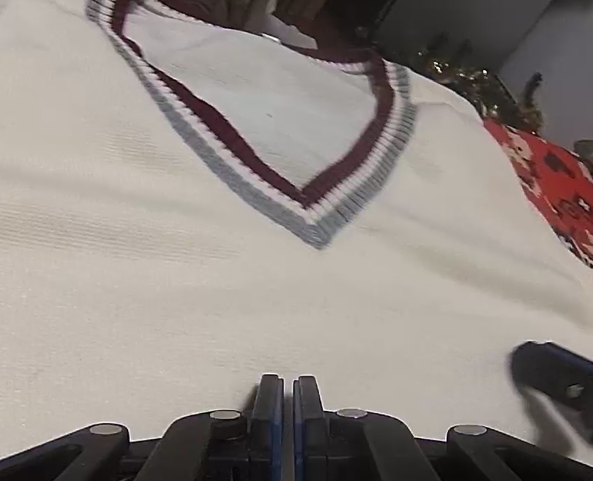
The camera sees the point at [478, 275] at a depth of 9.8 in.
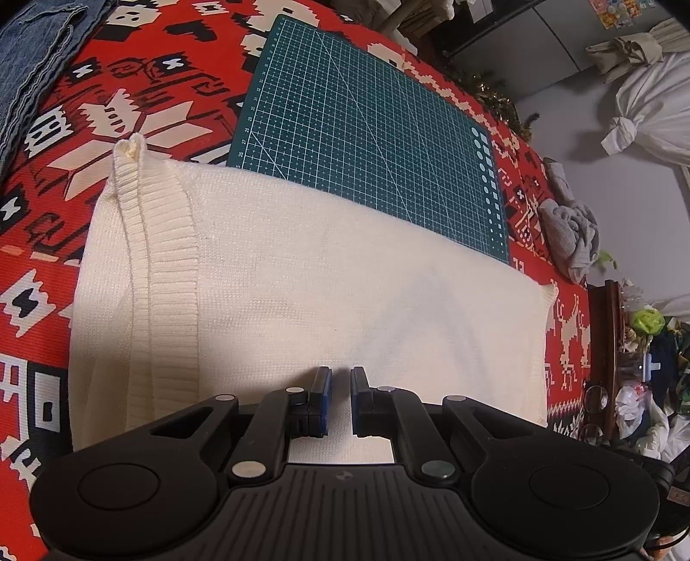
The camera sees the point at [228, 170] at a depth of 6.0 in.
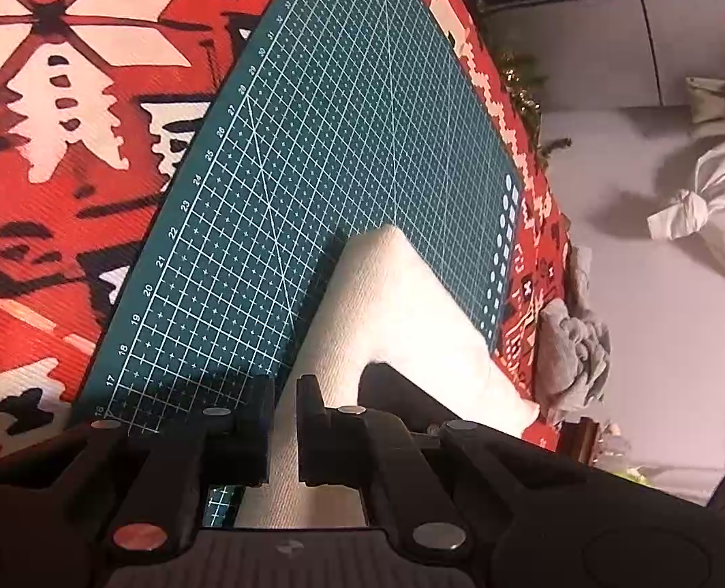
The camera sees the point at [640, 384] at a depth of 50.9 in.
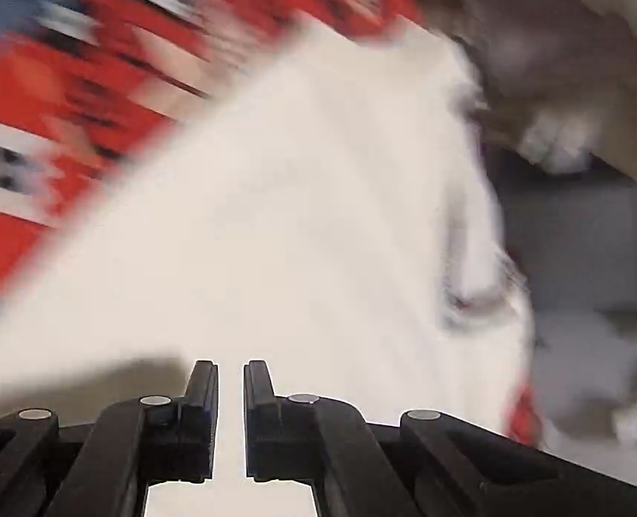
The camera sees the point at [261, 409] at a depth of 4.3 in.
